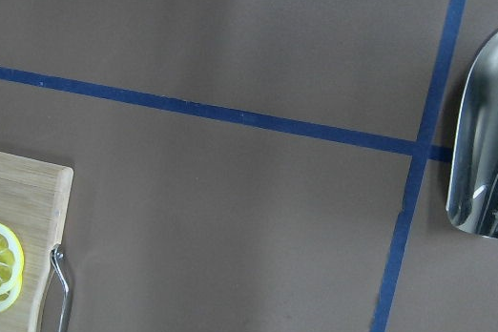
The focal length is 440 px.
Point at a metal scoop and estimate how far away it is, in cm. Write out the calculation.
Position in the image: (476, 196)
Edges: (475, 58), (475, 233)
Size in pixels = 233 - 58 = 175 px
Physical size: about 11.4 cm
Depth = focal length * physical size / size in pixels = 440 * 11.4 / 175 = 28.7 cm
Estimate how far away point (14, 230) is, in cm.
34.2
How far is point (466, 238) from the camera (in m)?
0.303
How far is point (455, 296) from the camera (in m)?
0.307
